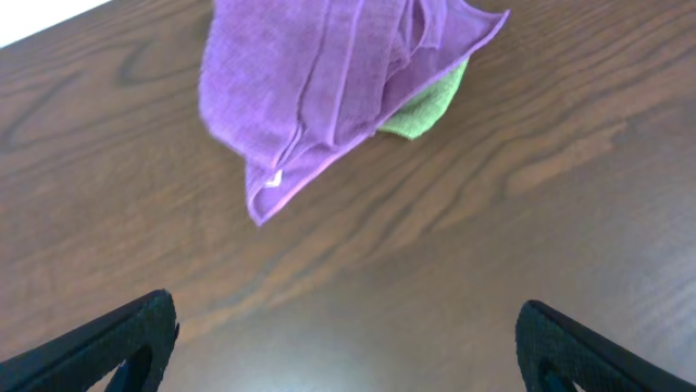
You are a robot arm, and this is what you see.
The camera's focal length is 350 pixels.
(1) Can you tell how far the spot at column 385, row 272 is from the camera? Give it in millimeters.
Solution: ~290 mm
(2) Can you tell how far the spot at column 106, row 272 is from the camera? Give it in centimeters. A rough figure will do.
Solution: ~31 cm
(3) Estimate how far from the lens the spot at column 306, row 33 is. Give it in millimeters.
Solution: ~273 mm
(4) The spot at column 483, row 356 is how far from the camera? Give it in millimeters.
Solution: ~272 mm
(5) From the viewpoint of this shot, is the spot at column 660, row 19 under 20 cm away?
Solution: no
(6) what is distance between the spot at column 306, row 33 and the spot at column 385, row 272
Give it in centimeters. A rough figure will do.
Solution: ~20 cm
